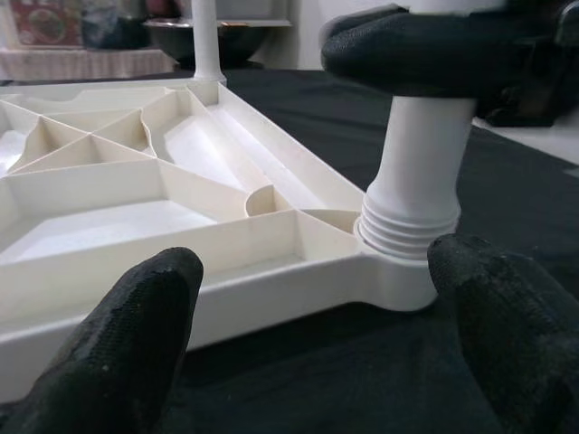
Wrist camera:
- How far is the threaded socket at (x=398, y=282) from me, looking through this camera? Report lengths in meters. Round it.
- 0.20 meters
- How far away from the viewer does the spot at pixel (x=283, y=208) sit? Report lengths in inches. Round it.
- 10 inches
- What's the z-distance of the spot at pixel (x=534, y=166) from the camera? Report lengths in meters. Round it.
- 0.45 meters
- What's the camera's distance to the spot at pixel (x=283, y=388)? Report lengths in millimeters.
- 175 millimeters
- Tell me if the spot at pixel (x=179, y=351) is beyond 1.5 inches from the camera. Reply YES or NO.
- YES
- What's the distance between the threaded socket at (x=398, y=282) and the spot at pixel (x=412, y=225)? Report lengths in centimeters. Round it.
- 3 centimeters
